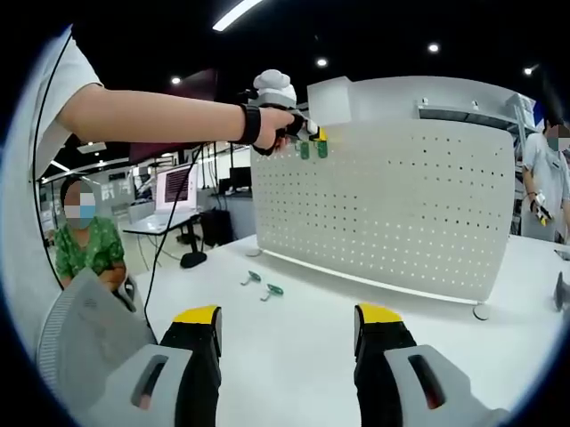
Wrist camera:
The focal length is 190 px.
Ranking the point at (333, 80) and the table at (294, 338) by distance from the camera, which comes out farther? The point at (333, 80) is farther.
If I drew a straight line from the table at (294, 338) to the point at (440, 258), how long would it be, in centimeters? approx 32.5 cm
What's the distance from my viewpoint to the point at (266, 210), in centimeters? I'd say 58.6 cm.
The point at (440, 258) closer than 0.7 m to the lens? yes
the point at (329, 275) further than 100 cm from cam no
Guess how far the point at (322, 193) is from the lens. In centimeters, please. About 44.4 cm from the camera.
